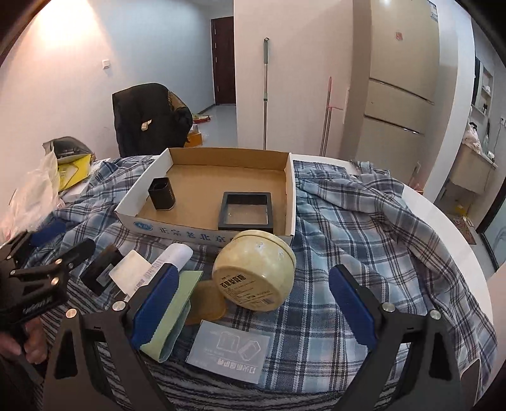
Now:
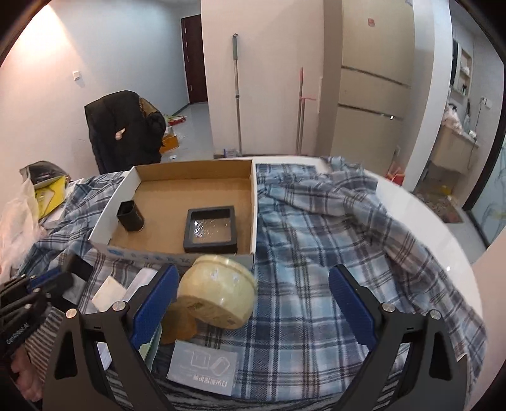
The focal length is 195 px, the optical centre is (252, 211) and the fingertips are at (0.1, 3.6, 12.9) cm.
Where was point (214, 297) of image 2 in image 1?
[258, 270]
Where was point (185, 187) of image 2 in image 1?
[219, 173]
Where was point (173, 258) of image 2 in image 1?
[207, 235]
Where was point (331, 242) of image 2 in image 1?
[361, 237]
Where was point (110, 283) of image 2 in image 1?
[133, 257]
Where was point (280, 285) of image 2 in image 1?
[314, 271]
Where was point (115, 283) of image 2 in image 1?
[139, 257]
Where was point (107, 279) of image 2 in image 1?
[130, 253]
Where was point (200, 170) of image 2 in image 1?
[236, 158]
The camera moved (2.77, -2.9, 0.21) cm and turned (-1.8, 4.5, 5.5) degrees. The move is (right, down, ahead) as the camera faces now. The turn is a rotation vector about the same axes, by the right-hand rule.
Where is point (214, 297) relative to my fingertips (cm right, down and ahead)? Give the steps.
In image 1: (258, 270)
Lens distortion: too large to triangulate
Depth by eye ≈ 13.9 cm
Right of the camera ≈ -3.0 cm
Down from the camera ≈ 6.7 cm
From the fingertips = (right, down, depth) - fingertips = (-3.0, 6.7, 13.9) - (0.1, 3.6, 12.9) = (-3.1, 3.1, 1.0) cm
Would closing now pinch that exact spot? no
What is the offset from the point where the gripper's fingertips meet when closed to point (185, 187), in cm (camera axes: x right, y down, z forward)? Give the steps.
In image 1: (219, 173)
Lens distortion: small
With the camera's turn undone = (219, 173) rotated by (1.8, -4.5, -5.5) degrees = (199, 170)
Disparity in y = 170 - 187 = -17 px
Pixels from centre = 170 - 211 = -41 px
Depth = (focal length · move down - pixels from centre · move ahead) / disparity = (195 · (-2.9) - (-41) · 0.21) / (-17) = (-565.5 - (-8.61)) / (-17) = -556.89 / (-17) = 32.8 cm
Right of the camera ≈ -11.7 cm
Down from the camera ≈ -4.1 cm
From the fingertips = (right, down, depth) - fingertips = (-11.7, -4.1, 32.8) - (0.1, 3.6, 12.9) = (-11.8, -7.7, 19.9) cm
Would closing now pinch that exact spot? no
